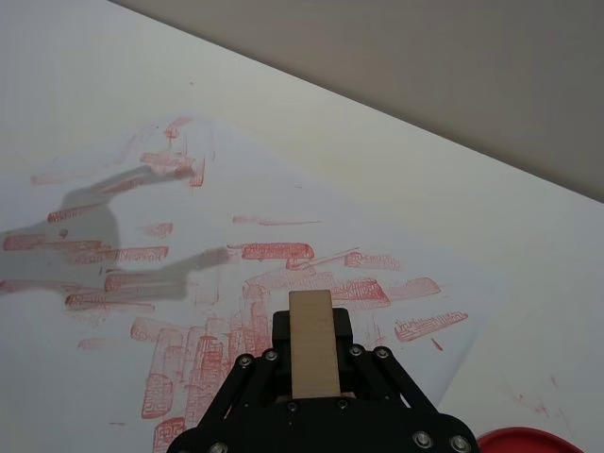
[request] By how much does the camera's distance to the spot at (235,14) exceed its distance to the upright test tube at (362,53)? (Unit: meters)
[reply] No upright test tube in view
[request] What's the distance to the paper at (178,284) from the camera position? (Unit: meters)
[reply] 0.203 meters
